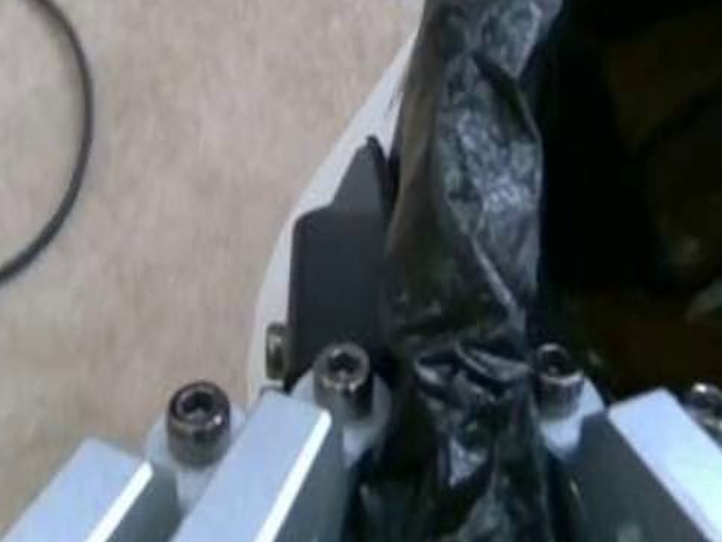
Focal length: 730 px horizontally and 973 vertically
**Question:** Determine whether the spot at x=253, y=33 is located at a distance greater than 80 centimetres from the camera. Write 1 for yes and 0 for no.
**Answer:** 0

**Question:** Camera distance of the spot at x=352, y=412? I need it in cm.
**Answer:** 9.1 centimetres.

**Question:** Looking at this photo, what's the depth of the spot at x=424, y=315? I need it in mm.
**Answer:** 87 millimetres.

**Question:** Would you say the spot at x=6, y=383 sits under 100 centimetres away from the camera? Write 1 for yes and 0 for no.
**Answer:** 1

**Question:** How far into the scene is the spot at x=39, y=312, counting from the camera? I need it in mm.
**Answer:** 425 millimetres.

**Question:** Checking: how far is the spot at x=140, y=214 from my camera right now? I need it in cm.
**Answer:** 46.5 centimetres.

